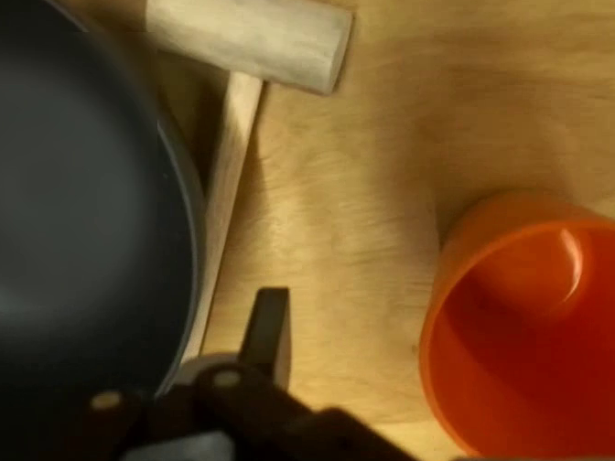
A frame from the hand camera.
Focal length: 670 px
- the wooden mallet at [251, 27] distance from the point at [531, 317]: 15.0 centimetres
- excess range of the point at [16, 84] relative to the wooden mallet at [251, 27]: 4.8 centimetres
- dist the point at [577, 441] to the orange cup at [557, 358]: 4.8 centimetres
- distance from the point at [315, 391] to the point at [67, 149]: 14.1 centimetres
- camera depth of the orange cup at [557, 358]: 23.3 centimetres
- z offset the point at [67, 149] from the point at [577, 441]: 8.2 centimetres
